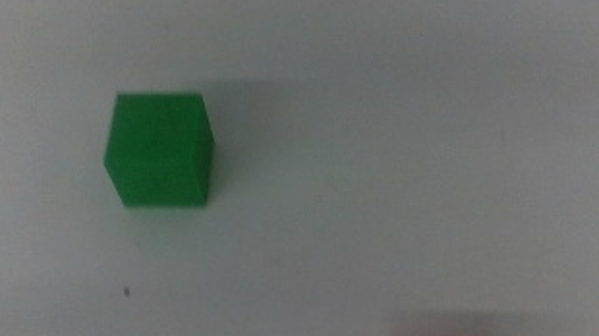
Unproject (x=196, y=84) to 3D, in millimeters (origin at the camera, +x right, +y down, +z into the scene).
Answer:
(-65, -53, 553)

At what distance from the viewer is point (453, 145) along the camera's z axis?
20.42 inches

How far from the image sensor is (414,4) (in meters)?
0.578

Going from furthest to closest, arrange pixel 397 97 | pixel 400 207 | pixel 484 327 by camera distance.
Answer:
pixel 397 97 > pixel 400 207 > pixel 484 327

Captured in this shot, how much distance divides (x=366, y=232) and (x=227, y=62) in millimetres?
150

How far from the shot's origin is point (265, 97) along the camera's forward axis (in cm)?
54.4

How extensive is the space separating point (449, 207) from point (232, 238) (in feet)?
0.408

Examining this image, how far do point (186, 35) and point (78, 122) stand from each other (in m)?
0.091

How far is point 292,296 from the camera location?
18.70 inches

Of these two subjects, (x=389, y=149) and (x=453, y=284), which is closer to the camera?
(x=453, y=284)

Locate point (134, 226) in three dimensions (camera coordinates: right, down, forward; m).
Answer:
(-0.095, 0.034, 0.502)

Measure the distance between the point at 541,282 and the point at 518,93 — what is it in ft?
0.411

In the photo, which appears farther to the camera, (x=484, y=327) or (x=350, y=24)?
(x=350, y=24)

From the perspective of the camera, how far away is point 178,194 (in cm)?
49.3

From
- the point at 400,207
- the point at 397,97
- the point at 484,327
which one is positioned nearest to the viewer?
the point at 484,327

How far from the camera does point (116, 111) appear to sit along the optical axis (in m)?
0.478

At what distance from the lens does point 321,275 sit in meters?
0.480

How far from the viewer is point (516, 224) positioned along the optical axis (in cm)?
49.0

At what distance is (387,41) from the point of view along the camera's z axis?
1.846ft

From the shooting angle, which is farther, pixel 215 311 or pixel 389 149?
pixel 389 149

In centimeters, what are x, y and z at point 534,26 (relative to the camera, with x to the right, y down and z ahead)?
(15.1, -9.1, 56.4)

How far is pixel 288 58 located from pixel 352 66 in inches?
1.62

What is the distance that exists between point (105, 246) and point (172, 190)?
0.051 meters
